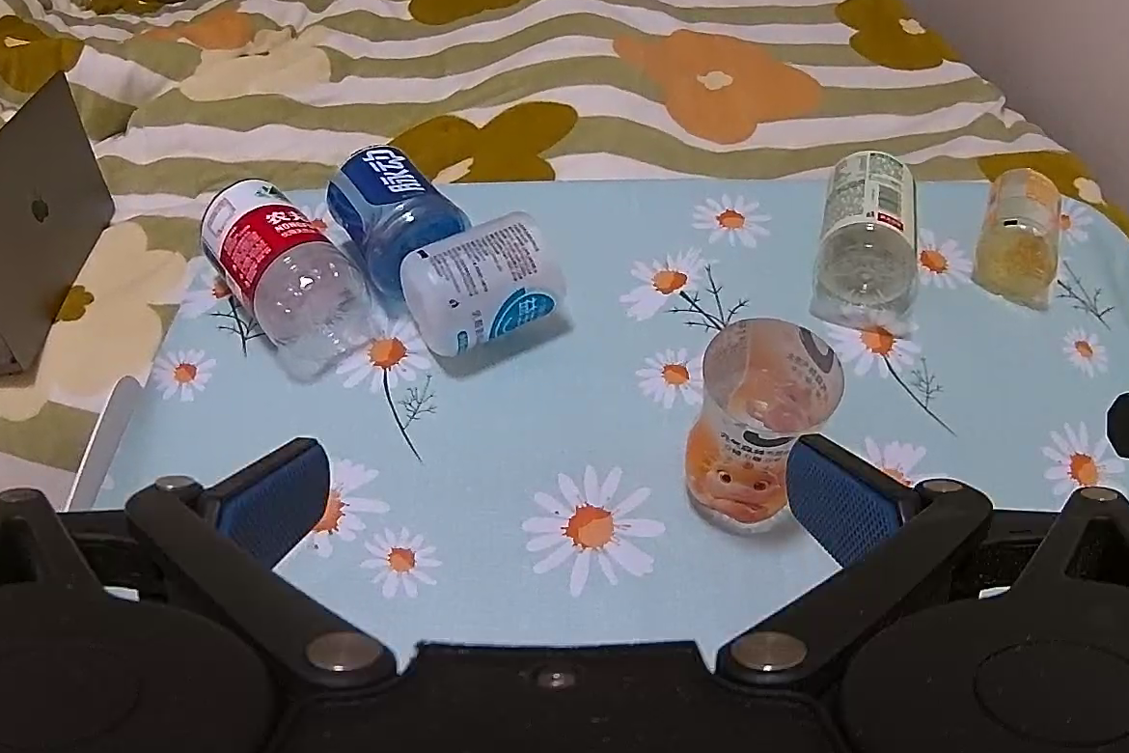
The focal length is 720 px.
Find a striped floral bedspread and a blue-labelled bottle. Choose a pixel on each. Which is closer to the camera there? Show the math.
Striped floral bedspread: pixel (751, 53), depth ≈ 99.1 cm
Blue-labelled bottle: pixel (391, 214), depth ≈ 38.7 cm
Depths: 38.7 < 99.1
Answer: blue-labelled bottle
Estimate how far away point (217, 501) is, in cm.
10.0
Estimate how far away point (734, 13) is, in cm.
109.2
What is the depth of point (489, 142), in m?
0.83
